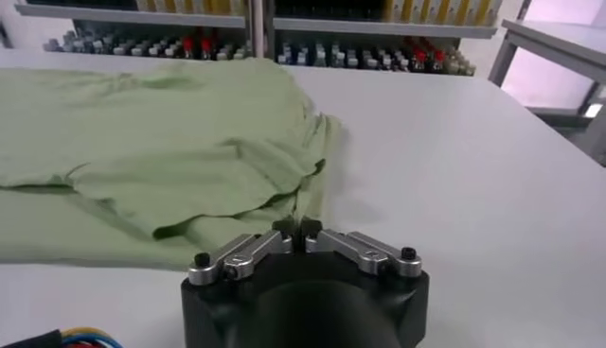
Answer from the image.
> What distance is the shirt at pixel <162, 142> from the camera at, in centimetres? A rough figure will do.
That's 31 cm.
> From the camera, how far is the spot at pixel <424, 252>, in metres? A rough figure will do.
0.23 m.
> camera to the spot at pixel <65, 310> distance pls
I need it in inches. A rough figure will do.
7 in.
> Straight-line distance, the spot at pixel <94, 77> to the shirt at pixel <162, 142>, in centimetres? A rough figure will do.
21 cm
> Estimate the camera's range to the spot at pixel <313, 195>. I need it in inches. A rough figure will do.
Depth: 10 in.
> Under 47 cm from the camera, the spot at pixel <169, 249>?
yes
